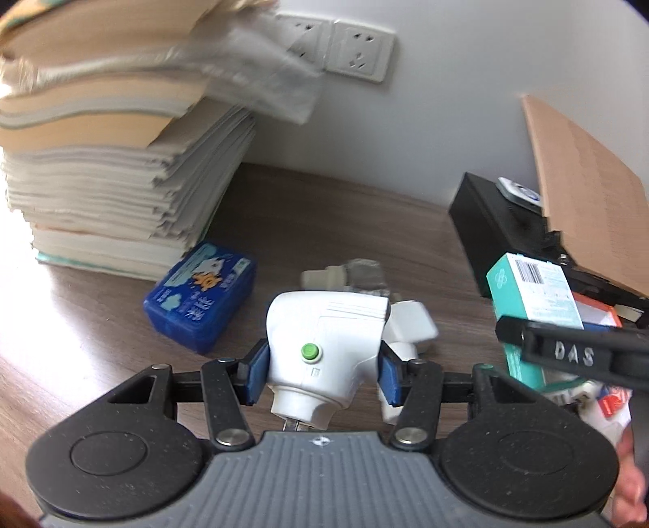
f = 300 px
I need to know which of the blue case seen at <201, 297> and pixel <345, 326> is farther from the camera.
The blue case seen at <201, 297>.
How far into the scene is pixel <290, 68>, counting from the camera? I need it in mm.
129mm.
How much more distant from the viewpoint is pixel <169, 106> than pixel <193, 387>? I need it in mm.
58mm.
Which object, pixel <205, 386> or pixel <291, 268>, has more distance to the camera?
Pixel <291, 268>.
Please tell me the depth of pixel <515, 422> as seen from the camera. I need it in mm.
57mm.
